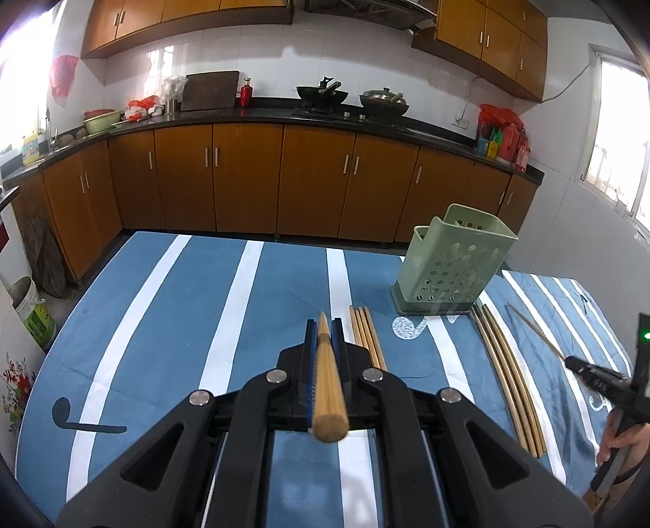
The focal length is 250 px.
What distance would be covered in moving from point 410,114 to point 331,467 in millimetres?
2057

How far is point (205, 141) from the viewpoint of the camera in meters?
1.113

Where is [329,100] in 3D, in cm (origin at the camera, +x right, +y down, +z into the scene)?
(3.2, -94.4, 122.9)

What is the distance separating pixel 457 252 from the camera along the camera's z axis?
0.847ft

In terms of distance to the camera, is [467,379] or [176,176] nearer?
[467,379]

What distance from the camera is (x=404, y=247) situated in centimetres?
169.4

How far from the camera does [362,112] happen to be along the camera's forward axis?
1.426 meters

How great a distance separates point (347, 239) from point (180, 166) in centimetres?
111.6

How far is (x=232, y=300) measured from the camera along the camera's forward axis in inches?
11.66

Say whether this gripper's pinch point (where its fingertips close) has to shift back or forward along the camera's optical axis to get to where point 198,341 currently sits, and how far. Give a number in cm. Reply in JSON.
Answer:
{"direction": "forward", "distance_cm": 10.8}

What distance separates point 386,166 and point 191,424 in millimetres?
1438

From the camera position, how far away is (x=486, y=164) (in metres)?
1.301

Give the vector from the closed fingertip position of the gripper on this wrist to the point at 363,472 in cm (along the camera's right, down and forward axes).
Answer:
(3.4, 14.3, 2.6)

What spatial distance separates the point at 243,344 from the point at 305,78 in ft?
5.907

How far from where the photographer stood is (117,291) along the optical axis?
261mm

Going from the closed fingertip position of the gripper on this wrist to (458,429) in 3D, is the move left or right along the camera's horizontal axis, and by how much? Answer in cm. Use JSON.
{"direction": "right", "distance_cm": 3.7}

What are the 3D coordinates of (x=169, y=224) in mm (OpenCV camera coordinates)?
(-1002, -252, 1385)

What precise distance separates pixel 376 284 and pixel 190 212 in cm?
137.7

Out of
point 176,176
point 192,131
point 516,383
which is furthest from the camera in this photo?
point 176,176

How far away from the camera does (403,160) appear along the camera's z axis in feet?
4.222

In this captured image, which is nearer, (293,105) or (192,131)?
(192,131)

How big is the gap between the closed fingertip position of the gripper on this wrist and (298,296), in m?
0.193

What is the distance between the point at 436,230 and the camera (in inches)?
9.53

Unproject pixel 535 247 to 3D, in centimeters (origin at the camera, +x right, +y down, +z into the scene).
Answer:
(167.9, -12.6, 146.5)

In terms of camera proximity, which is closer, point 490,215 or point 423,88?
point 490,215

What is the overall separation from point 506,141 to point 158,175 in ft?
8.007

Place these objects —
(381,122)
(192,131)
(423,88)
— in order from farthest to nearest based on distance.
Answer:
(423,88), (381,122), (192,131)
